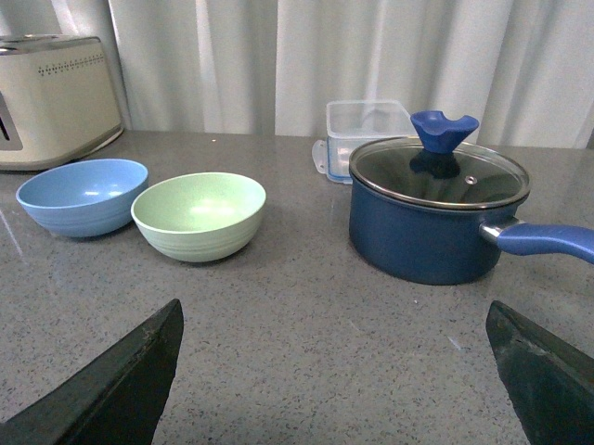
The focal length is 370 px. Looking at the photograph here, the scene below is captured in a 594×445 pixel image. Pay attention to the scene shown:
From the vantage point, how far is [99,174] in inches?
18.97

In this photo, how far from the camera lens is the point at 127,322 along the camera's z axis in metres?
0.309

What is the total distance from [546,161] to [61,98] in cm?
81.0

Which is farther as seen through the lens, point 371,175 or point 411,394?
point 371,175

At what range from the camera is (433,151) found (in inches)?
13.85

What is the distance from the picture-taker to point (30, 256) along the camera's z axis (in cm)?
39.3

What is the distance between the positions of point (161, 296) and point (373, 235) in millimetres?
205

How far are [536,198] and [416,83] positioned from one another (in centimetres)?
30.4

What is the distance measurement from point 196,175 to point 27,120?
1.041 ft

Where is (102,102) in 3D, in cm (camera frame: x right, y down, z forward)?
(-36.5, -23.4, 68.6)

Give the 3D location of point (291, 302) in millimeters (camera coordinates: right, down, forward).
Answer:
(-5, 67, 329)

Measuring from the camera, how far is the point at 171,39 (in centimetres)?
69.7

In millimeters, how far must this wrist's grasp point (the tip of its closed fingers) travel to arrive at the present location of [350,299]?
238

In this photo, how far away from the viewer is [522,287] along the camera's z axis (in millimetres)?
346

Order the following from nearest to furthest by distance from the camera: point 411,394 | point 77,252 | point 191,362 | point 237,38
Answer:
1. point 411,394
2. point 191,362
3. point 77,252
4. point 237,38

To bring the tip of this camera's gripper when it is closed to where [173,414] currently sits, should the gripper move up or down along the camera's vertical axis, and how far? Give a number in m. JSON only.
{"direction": "down", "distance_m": 0.099}

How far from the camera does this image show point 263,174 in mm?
583

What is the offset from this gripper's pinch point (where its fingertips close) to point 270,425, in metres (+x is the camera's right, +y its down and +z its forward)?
(-0.025, 0.103, 0.131)

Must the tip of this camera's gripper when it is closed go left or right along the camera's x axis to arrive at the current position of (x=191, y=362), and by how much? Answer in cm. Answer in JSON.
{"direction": "left", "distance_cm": 8.6}

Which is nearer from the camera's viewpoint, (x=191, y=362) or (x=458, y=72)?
(x=191, y=362)

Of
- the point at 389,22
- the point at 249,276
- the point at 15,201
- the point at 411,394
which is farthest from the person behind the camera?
the point at 389,22

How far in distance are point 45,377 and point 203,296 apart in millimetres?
129

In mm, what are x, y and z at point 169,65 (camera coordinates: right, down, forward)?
(-251, -317, 719)

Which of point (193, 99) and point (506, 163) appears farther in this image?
point (193, 99)

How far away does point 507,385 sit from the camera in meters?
0.091

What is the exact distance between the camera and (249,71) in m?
0.709

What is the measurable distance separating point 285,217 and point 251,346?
0.675 feet
